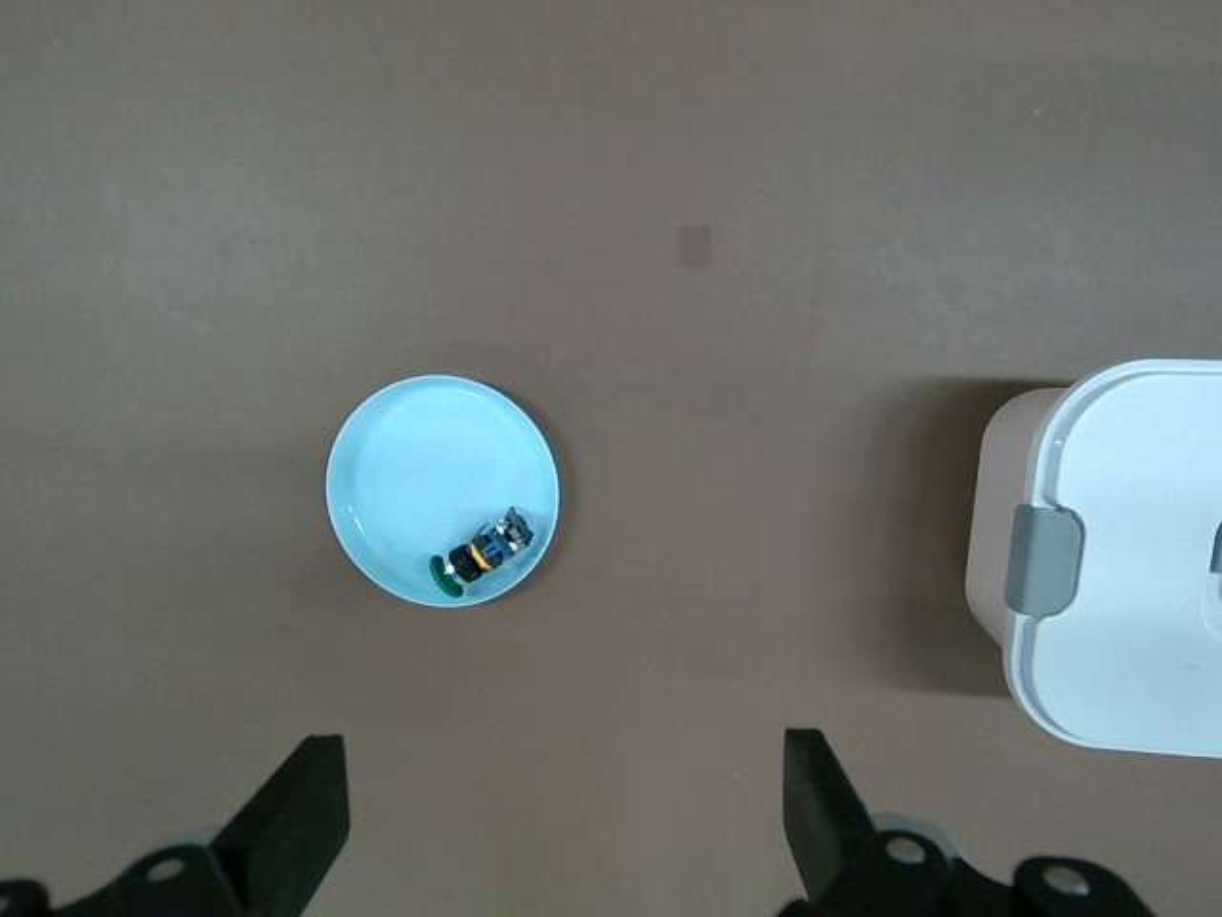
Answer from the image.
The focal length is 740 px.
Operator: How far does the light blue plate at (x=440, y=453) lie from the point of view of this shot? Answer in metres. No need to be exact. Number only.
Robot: 0.60
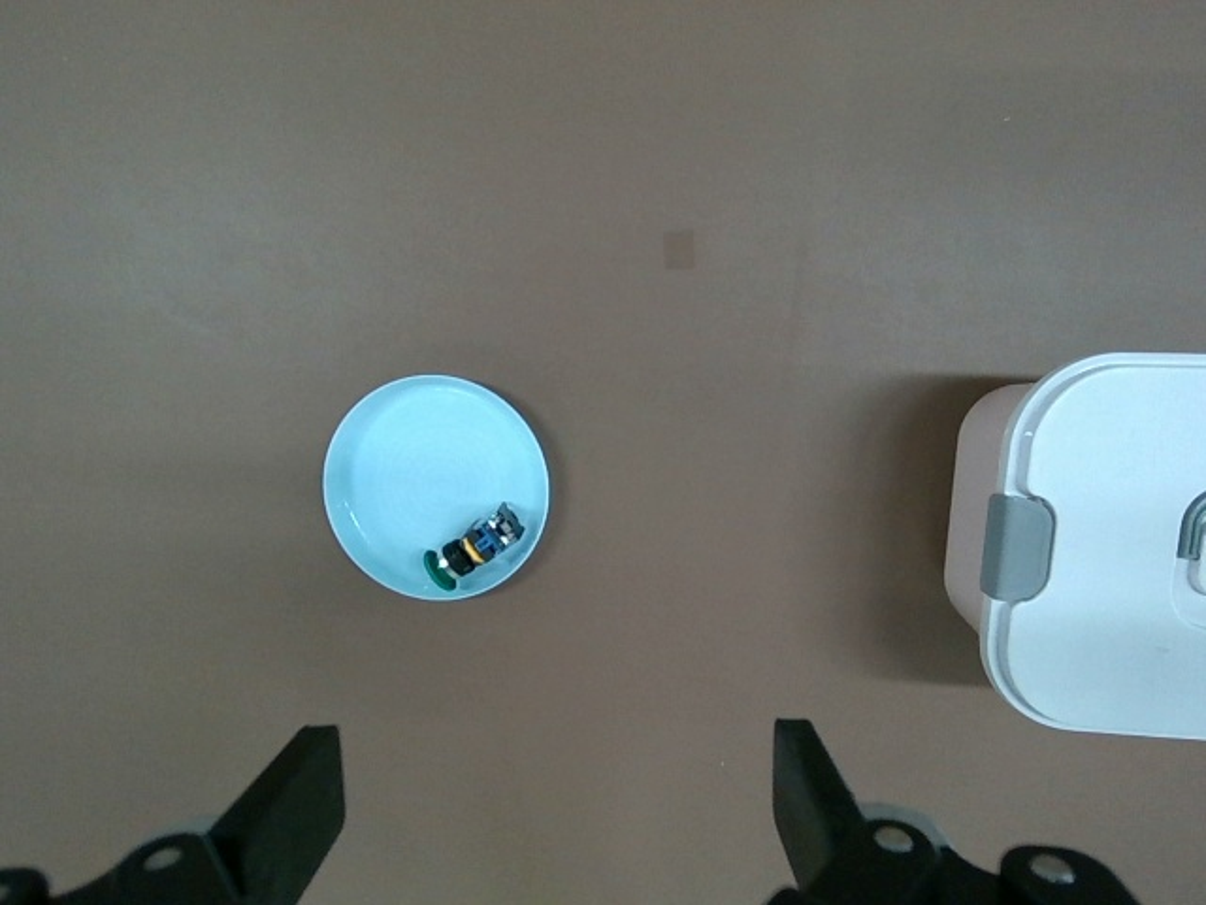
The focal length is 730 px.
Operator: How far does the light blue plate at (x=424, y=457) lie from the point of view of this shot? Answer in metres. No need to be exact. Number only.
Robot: 0.61
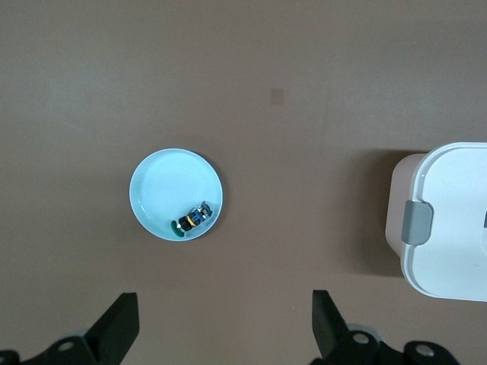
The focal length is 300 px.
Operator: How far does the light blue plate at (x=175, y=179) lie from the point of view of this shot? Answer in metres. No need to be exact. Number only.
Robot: 0.60
